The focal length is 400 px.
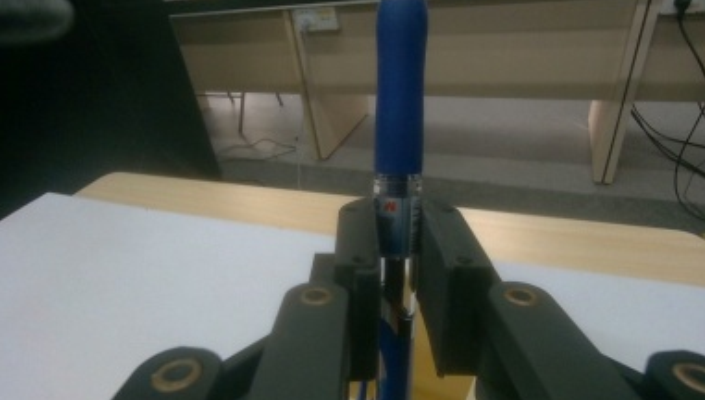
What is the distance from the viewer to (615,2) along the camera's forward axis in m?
1.18

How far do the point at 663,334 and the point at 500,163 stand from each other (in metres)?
1.51

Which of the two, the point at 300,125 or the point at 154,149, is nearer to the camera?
the point at 154,149

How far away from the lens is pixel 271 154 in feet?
6.67

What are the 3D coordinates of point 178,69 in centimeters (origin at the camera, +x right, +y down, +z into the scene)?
(-55.9, -42.0, 130.1)

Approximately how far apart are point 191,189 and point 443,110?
185.7cm

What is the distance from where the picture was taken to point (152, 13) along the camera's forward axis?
1.22 m

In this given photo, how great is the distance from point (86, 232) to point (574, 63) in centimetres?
143.6

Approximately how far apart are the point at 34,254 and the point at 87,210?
0.08 m

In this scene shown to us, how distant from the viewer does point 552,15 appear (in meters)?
1.25

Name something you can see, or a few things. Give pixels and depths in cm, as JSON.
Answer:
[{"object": "blue pen", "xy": [402, 93], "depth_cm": 8.8}]

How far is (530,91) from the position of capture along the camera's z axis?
1425 mm

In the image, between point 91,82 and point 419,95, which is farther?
point 91,82

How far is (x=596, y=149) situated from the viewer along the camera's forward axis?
1.50 m

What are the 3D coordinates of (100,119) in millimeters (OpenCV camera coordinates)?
(-734, -235, 1180)

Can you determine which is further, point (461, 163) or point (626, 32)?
point (461, 163)

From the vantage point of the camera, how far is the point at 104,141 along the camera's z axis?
119.9 centimetres

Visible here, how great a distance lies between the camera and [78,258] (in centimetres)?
44.1
